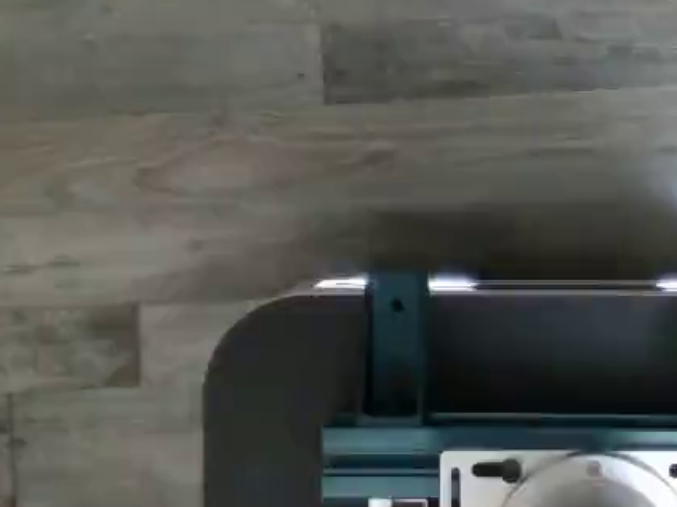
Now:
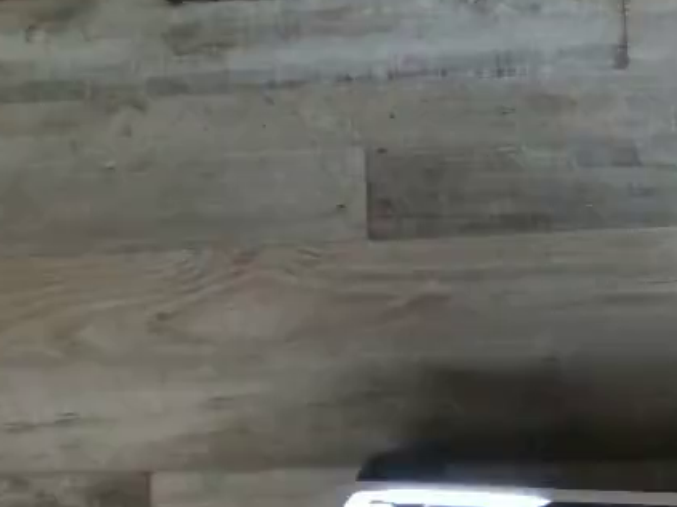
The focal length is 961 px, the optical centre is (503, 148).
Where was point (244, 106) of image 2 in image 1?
out of view
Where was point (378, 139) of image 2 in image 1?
[332, 17]
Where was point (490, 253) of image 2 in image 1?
[431, 115]
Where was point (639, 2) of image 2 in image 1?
out of view
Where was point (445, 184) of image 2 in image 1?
[392, 55]
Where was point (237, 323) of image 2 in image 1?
[210, 177]
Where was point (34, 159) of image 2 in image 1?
[21, 33]
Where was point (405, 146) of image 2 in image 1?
[356, 22]
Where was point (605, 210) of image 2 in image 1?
[530, 77]
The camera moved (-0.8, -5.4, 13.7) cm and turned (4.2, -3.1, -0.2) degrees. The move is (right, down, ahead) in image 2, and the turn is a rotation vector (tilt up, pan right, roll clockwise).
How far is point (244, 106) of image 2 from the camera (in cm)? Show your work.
Match in image 1: out of view, so can't triangulate
Depth ≈ 88.5 cm
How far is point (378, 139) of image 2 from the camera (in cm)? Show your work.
Match in image 1: (332, 17)
Lens distortion: small
With the camera's turn undone = (332, 17) rotated by (-4.2, 3.1, 0.2) degrees = (387, 88)
Parallax in y = 88 − 139 = -51 px
Pixels from centre = 88 − 148 = -60 px
Depth = (focal length × move down − pixels from centre × move ahead) ÷ parallax = (961 × (-5.4) − (-60) × 13.7) ÷ (-51) = (-5189.4 − (-822)) ÷ (-51) = -4367.4 ÷ (-51) = 85.6 cm
